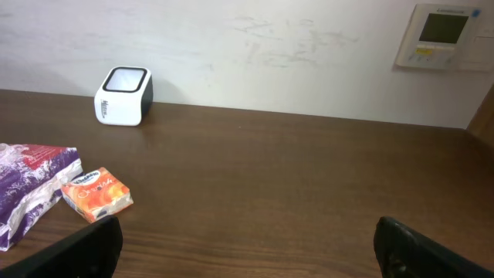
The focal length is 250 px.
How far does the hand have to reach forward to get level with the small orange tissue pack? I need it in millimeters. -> 168 millimeters
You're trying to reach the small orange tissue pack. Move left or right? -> left
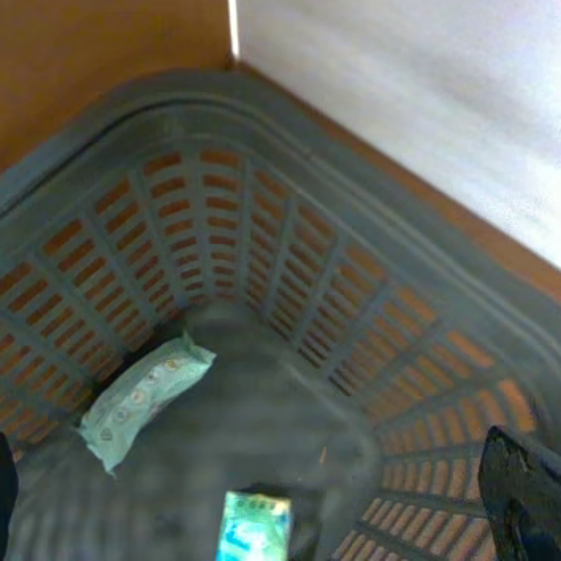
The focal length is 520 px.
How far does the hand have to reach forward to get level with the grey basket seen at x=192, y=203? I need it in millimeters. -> 254 millimeters
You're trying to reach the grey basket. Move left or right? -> left
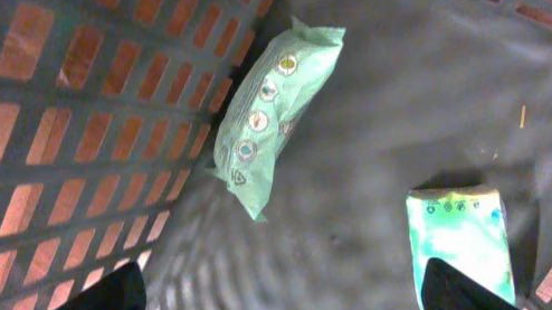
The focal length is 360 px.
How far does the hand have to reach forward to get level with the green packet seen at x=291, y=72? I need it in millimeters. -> 121 millimeters
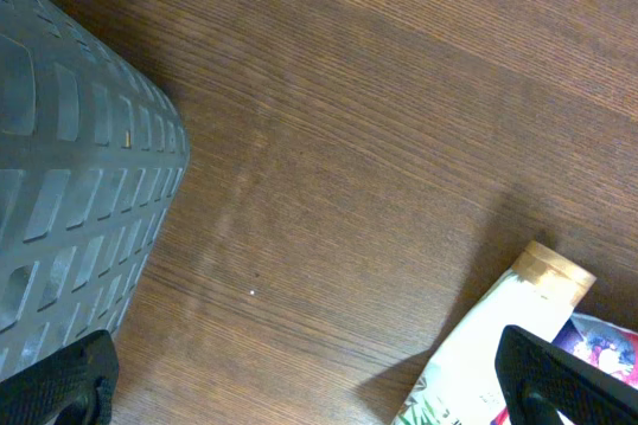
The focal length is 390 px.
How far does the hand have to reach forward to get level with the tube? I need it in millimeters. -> 144 millimeters
